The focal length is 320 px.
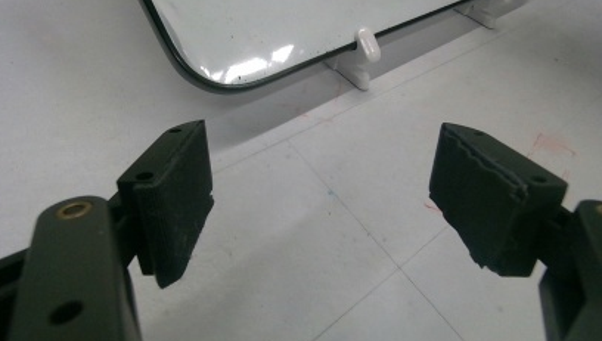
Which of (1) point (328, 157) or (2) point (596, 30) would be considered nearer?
(1) point (328, 157)

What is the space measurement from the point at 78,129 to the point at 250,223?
11.0 cm

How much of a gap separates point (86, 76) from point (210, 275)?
15.3 centimetres

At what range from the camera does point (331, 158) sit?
18.5 centimetres

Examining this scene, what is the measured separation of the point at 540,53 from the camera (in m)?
0.285

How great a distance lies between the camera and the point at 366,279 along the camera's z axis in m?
0.146

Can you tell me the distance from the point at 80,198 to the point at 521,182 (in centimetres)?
10.3

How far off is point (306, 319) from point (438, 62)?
22.1 cm

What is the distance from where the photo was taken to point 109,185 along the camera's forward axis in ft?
0.519

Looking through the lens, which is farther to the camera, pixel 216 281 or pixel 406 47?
pixel 406 47

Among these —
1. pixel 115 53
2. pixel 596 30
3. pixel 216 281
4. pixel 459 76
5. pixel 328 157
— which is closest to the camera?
pixel 216 281

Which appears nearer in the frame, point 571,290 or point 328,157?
point 571,290

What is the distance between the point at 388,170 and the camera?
18.5cm

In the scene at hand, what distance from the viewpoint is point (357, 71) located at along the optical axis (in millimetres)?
216

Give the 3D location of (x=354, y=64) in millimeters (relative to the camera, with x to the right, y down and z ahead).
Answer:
(36, -70, 212)

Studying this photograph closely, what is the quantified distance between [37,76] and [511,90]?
0.327 meters

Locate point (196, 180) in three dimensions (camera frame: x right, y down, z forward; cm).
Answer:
(-3.1, 0.3, 9.6)

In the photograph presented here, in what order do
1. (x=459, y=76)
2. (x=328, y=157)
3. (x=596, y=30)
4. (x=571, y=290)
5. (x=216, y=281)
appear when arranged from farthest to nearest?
(x=596, y=30)
(x=459, y=76)
(x=328, y=157)
(x=216, y=281)
(x=571, y=290)

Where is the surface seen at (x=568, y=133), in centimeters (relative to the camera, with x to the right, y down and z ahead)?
(19.1, -2.6, 22.5)

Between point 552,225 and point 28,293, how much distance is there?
0.105 meters

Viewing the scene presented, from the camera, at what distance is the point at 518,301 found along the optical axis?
0.487 feet

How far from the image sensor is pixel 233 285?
0.137m

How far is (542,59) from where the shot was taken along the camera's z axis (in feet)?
0.916
